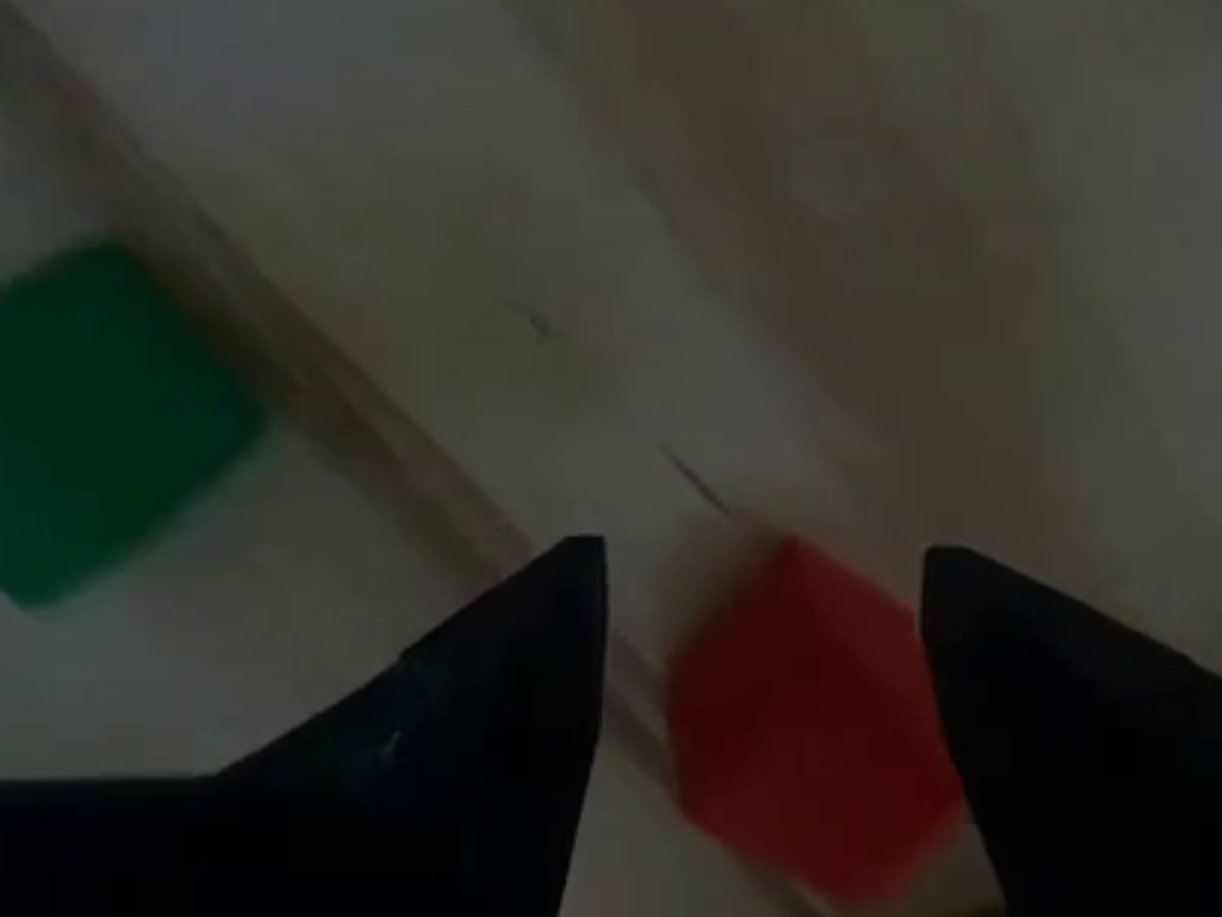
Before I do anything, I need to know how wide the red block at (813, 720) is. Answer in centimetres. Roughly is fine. Approximately 4 centimetres.
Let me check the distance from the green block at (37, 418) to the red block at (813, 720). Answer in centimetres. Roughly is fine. Around 10 centimetres, point to point.
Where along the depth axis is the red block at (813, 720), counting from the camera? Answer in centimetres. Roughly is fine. About 12 centimetres.
